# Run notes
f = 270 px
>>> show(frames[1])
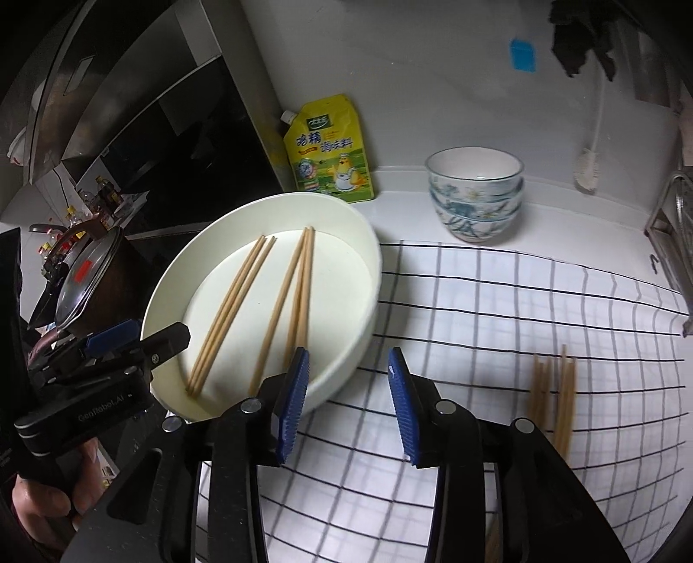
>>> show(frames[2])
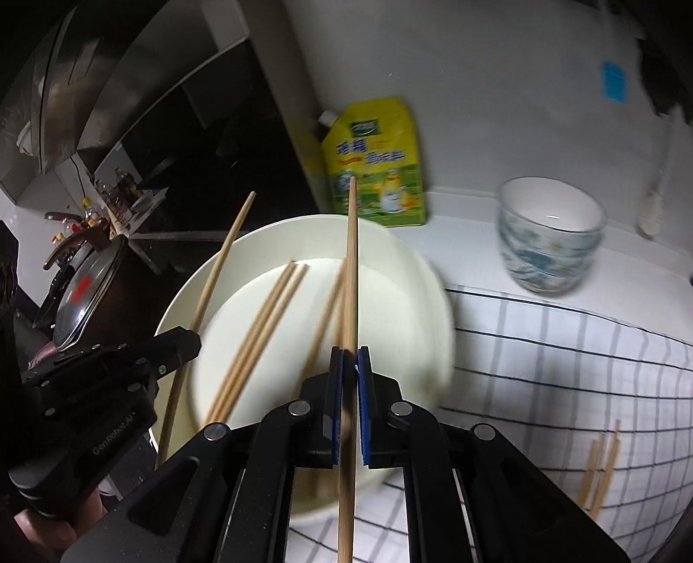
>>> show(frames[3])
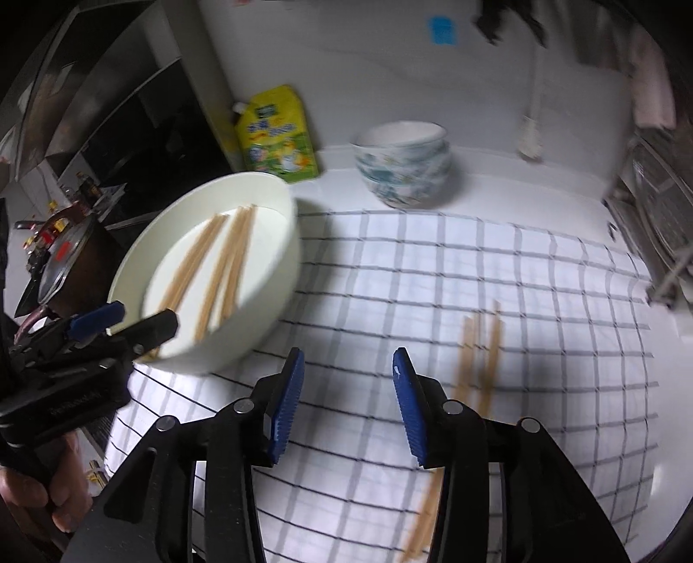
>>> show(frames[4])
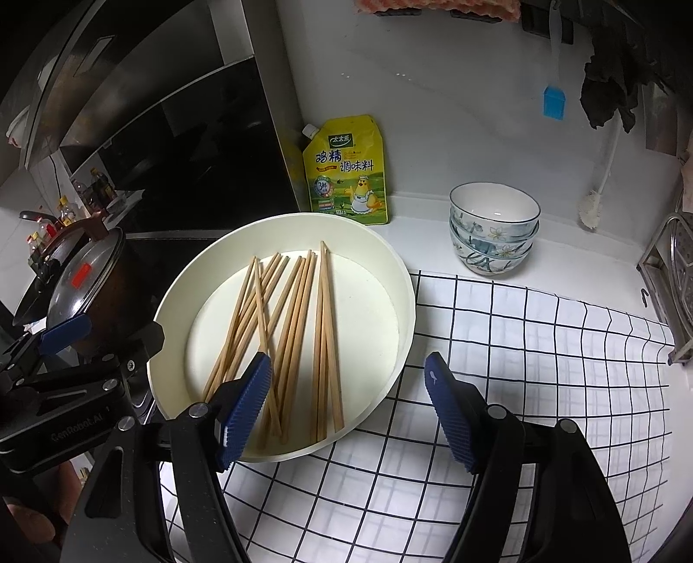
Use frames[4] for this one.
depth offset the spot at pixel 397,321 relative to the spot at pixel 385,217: -5.3 inches
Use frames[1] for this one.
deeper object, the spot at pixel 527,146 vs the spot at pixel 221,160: The spot at pixel 221,160
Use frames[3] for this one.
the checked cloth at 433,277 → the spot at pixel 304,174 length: 11.5 inches
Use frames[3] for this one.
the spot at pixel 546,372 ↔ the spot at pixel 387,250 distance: 8.7 inches
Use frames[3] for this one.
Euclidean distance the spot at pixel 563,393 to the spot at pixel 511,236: 7.1 inches
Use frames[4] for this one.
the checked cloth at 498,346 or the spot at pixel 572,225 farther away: The spot at pixel 572,225
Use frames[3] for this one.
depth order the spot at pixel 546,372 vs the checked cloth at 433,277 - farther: The checked cloth at 433,277
